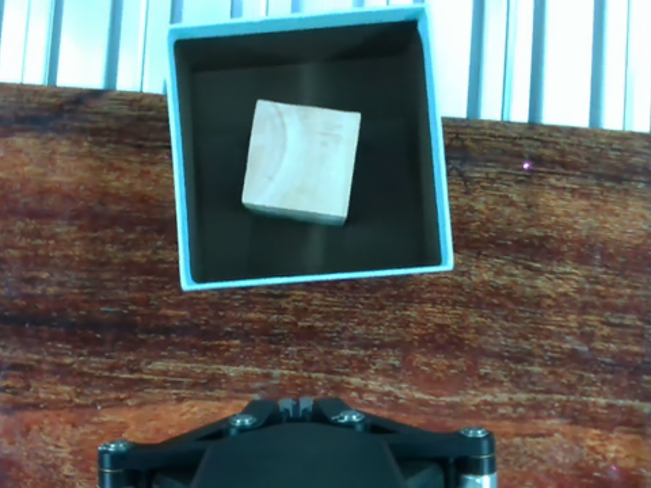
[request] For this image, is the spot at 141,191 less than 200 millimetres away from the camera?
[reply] no
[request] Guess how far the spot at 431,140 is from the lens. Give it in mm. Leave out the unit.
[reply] 350
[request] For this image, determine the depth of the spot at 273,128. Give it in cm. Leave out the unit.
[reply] 34.2
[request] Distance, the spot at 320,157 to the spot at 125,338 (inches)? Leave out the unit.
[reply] 6.9
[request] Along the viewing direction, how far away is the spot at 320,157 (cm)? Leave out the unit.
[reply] 34.2
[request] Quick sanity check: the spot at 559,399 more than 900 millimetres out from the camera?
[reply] no
